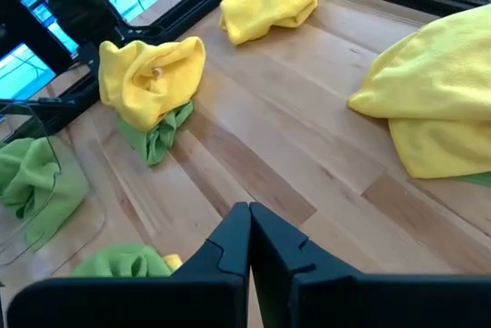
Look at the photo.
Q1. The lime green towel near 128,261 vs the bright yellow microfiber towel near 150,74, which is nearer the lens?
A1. lime green towel

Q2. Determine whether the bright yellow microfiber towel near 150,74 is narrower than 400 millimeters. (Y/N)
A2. Y.

